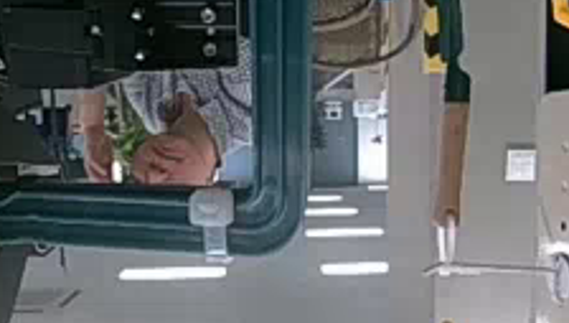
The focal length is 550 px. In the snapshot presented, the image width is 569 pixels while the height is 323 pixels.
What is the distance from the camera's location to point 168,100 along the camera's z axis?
1.215 meters

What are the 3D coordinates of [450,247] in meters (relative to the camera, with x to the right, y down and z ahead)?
(0.121, 0.063, 0.398)

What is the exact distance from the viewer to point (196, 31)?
207 mm

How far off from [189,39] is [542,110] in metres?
0.316

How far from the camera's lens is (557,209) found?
0.403 metres

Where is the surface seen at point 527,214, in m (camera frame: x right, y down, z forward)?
(0.775, 0.172, 1.757)

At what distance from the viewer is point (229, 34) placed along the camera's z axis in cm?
20.7

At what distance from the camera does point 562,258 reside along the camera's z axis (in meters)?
0.395

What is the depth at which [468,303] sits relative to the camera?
1.843m

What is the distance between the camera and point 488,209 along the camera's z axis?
5.856 feet

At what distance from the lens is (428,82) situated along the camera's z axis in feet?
7.021

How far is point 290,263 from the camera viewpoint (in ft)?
13.715

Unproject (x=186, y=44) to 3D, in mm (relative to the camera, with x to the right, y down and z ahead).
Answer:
(-36, -43, 208)
